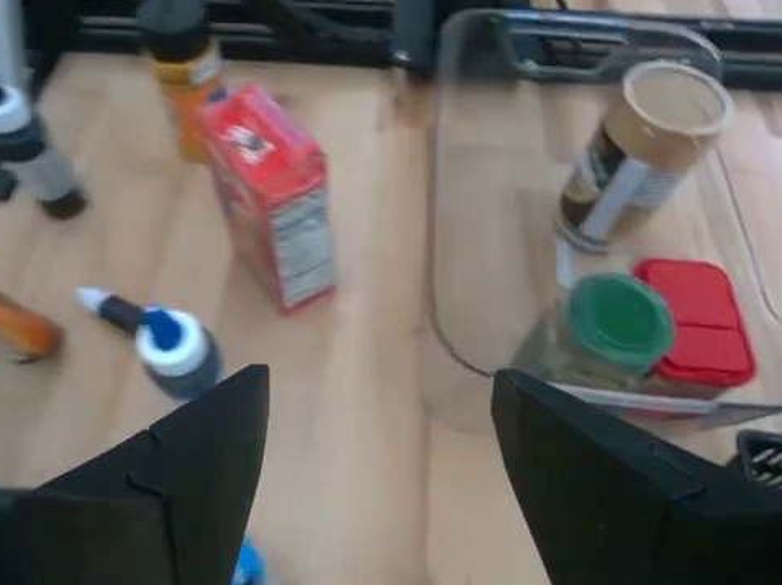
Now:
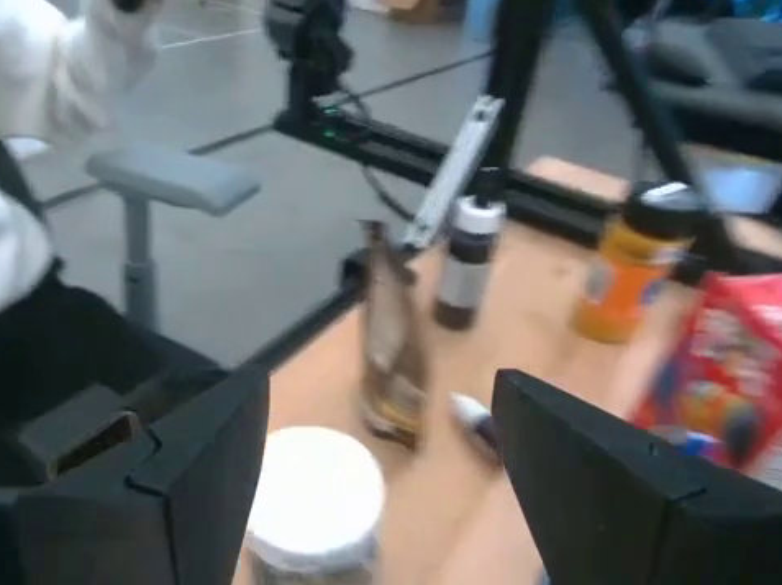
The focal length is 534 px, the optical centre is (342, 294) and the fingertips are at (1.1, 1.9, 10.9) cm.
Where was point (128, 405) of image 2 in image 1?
out of view
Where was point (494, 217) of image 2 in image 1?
[14, 109]
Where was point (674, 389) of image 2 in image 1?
[230, 208]
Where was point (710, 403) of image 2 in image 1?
[244, 218]
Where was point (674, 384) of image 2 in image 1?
[228, 204]
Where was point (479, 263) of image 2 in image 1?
[35, 157]
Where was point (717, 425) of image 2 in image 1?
[253, 233]
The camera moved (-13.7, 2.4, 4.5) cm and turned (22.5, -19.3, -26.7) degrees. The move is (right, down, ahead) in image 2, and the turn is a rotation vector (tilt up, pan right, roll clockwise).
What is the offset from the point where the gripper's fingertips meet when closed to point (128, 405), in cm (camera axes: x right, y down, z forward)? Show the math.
Match in image 1: out of view, so can't triangulate
Depth ≈ 25.4 cm
Right of the camera = (x - centre x) · depth / focal length = (128 - 342) · 25.4 / 534 = -10.2 cm
Down from the camera = (y - centre y) · depth / focal length = (405 - 294) · 25.4 / 534 = 5.3 cm
From the fingertips = (right, down, depth) - fingertips = (-10.2, 5.3, 25.4) - (1.1, 1.9, 10.9) = (-11.3, 3.4, 14.5) cm
Would closing now pinch that exact spot? no
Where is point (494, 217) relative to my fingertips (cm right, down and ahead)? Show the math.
Match in image 1: (14, 109)
Lens distortion: small
Without the rotation = (14, 109) rotated by (-22.5, 19.3, 26.7) degrees = (288, 262)
Disparity in x = 288 - 494 = -206 px
Pixels from centre = 288 - 342 = -54 px
Depth = (focal length · move right - pixels from centre · move ahead) / disparity = (534 · (-13.7) - (-54) · 4.5) / (-206) = (-7315.8 - (-243)) / (-206) = -7072.8 / (-206) = 34.3 cm
Right of the camera = (x - centre x) · depth / focal length = (494 - 342) · 34.3 / 534 = 9.8 cm
Down from the camera = (y - centre y) · depth / focal length = (217 - 294) · 34.3 / 534 = -4.9 cm
From the fingertips = (right, down, depth) - fingertips = (9.8, -4.9, 34.3) - (1.1, 1.9, 10.9) = (8.7, -6.8, 23.4) cm
Would closing now pinch that exact spot? no
